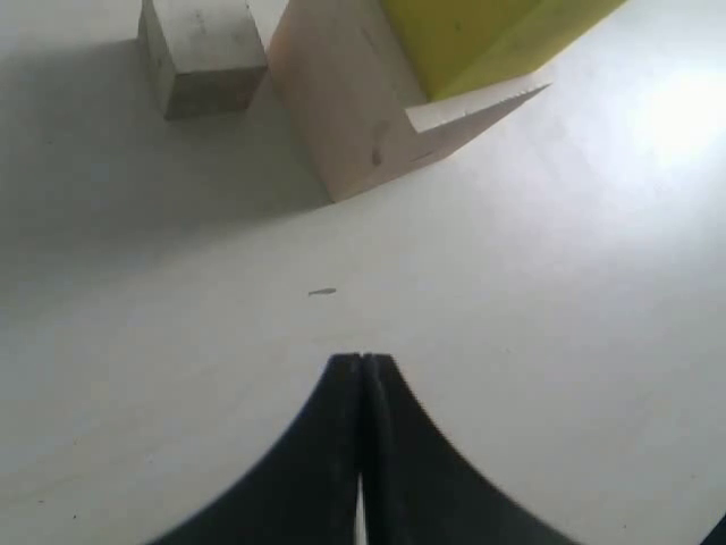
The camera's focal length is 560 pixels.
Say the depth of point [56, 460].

19.7 cm.

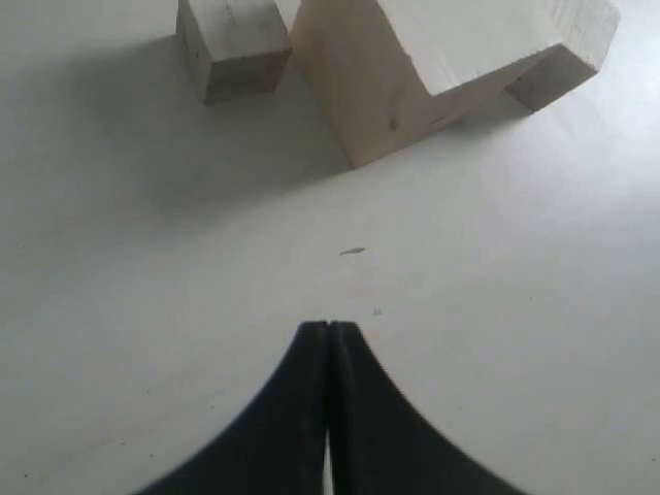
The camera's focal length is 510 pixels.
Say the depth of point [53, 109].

22.6 cm.

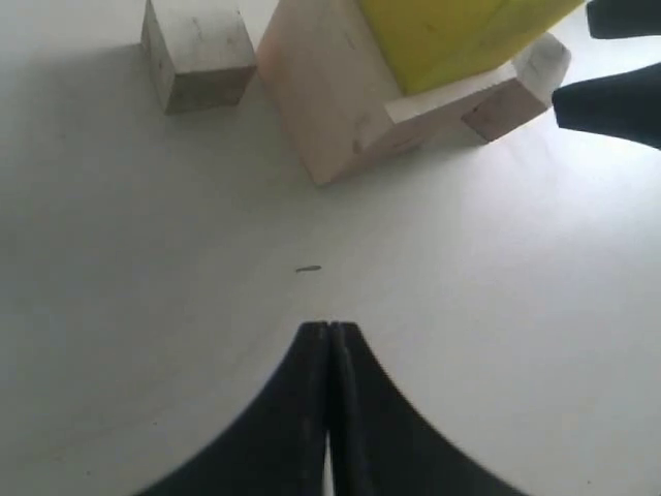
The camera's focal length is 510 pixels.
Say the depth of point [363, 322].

26.0 cm.

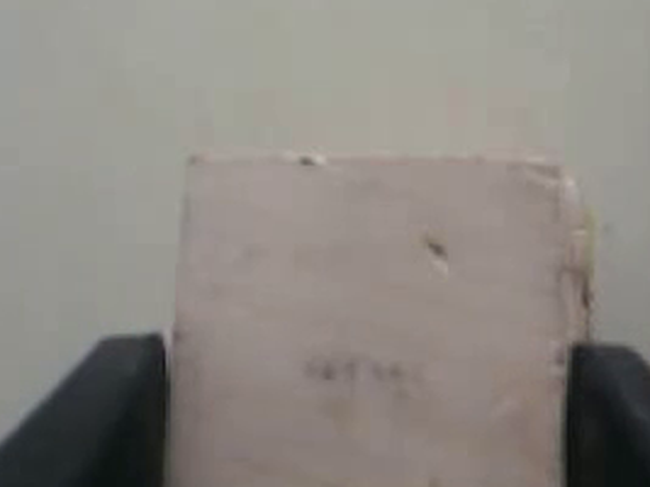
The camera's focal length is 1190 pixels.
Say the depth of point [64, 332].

36.5 cm.

